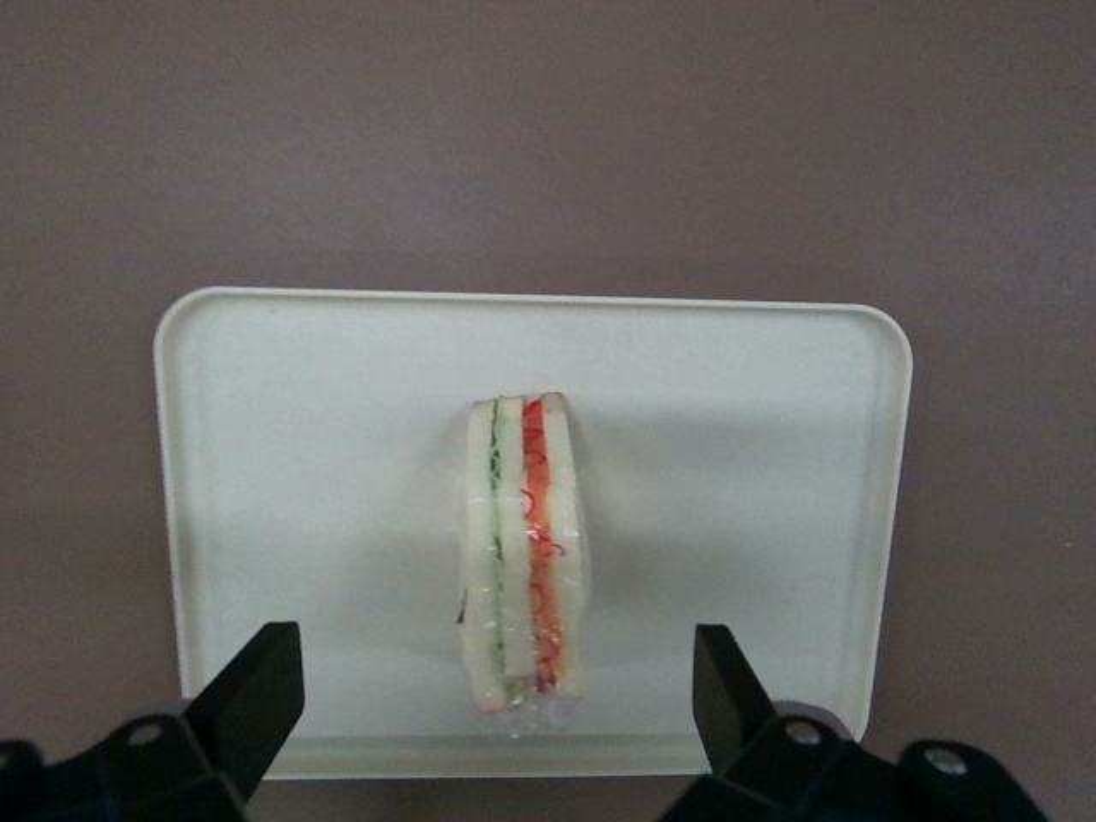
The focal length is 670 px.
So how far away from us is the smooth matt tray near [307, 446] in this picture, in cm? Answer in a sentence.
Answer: Relative to the camera, the smooth matt tray near [307, 446] sits at a depth of 34.1 cm.
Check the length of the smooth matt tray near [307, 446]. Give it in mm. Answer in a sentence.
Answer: Lengthwise, the smooth matt tray near [307, 446] comes in at around 387 mm.
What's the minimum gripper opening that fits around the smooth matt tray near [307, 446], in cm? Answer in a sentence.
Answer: The real-world width of the smooth matt tray near [307, 446] is close to 26.9 cm.
